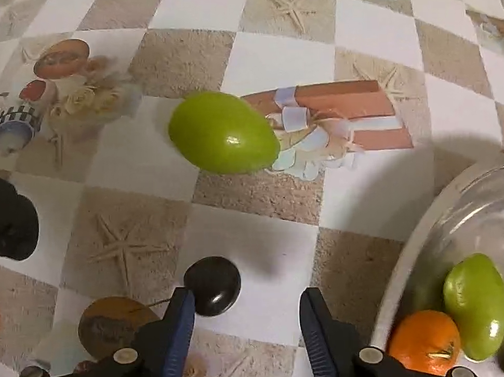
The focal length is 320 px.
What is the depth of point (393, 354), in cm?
12.2
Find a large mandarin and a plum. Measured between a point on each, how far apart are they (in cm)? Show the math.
Large mandarin: pixel (425, 340), depth: about 11.4 cm
Plum: pixel (213, 286), depth: about 13.9 cm
Offset in the image plane: about 9.5 cm
Depth offset = 13.9 - 11.4 = 2.5 cm
Total distance = sqrt(offset in the image plane^2 + depth offset^2) = sqrt(9.5^2 + 2.5^2) = 9.8 cm
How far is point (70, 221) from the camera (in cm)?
16.3
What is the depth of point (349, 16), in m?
0.190
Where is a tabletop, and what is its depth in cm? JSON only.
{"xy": [287, 49], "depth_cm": 18.3}
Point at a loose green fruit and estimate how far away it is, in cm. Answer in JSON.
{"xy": [224, 133], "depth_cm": 13.6}
